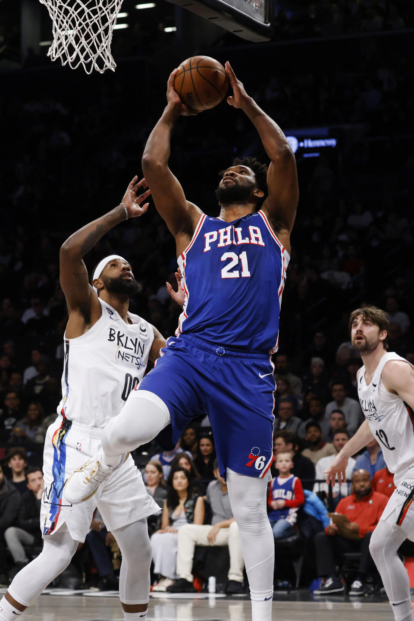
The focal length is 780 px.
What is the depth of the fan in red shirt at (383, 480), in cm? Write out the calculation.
Opposite edges: (387, 467), (374, 490)
Physical size: about 29.8 cm
Size in the image = sqrt((387 - 374)^2 + (490 - 467)^2) = 26 px
Distance = focal length * physical size / size in the image = 780 * 29.8 / 26 = 894.0 cm
